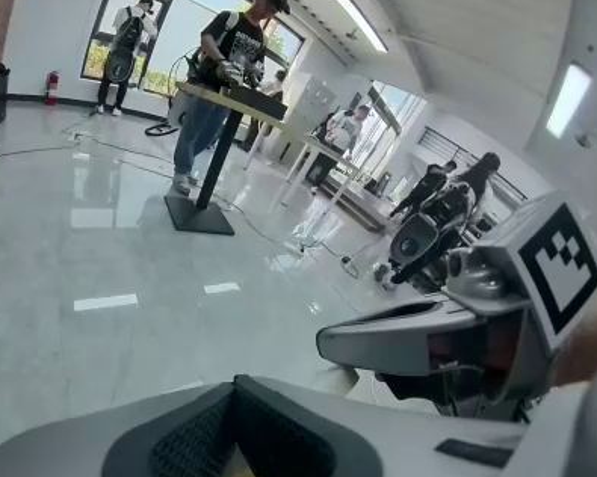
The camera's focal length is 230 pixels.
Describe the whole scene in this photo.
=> A bright indoor room with a shiny pale floor and large windows is seen at a tilt. Several people are standing around, some near tables and some wearing equipment on their backs, and cables run across the floor. Parts of a grey device, including one with a black-and-white marker, fill the bottom and right of the view.
Give me the range from the camera to the point located at 253,101.
=> 0.95 metres
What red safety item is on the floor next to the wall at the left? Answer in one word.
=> Extinguisher
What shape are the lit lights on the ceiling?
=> Long, thin strips
